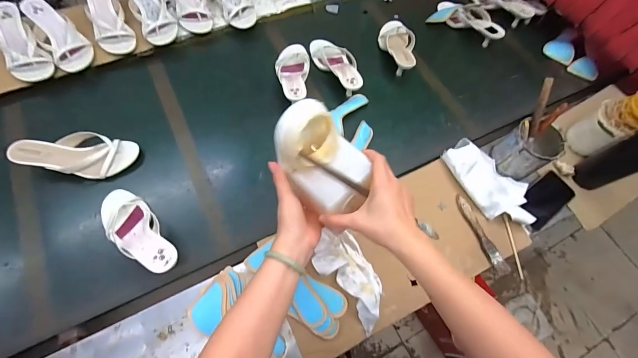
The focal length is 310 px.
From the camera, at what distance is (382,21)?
982mm

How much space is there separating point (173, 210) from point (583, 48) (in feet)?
3.979

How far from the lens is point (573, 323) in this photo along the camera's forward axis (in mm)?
1331

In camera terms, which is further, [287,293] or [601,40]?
[601,40]

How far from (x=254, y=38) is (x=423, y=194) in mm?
648

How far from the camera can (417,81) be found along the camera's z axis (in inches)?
33.72

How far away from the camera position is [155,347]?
0.528 m

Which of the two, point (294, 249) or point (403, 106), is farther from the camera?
point (403, 106)

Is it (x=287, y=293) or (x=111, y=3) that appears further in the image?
(x=111, y=3)

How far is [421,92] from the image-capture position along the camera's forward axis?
0.843 m

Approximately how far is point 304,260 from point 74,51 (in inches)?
33.07

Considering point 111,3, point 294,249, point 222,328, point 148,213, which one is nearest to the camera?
point 222,328

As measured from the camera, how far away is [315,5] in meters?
0.965

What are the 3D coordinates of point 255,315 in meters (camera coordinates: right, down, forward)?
(-0.074, 0.160, 0.359)

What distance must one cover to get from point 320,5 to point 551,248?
1.492m

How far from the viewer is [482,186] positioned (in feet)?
2.152

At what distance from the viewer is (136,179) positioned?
0.703 metres

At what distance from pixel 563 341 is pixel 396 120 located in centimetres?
125.4

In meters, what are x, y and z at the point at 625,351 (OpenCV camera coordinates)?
(1.285, 0.726, 1.292)

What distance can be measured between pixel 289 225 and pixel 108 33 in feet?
2.619

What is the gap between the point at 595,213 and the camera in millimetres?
695

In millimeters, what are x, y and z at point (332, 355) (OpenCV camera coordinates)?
(24, 310, 539)

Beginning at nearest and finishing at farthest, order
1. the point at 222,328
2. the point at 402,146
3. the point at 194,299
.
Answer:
the point at 222,328 < the point at 194,299 < the point at 402,146
